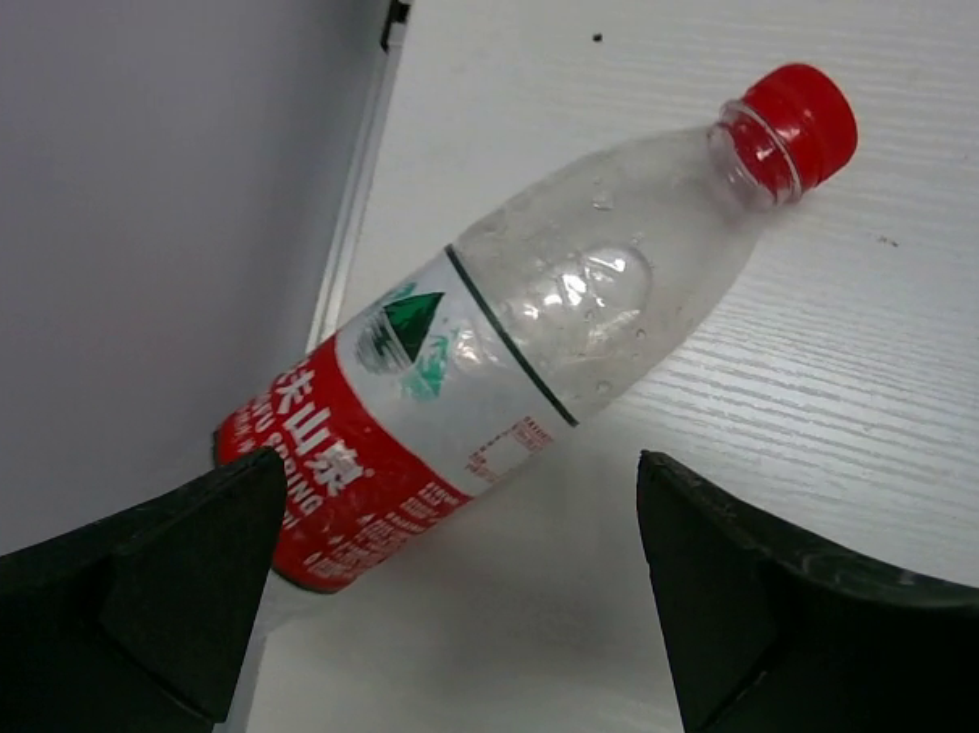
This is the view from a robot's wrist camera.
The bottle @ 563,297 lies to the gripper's right.
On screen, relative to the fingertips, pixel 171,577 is lower.
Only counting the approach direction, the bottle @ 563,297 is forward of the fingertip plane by 3.5 centimetres.
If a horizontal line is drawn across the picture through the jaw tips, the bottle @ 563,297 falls above it.
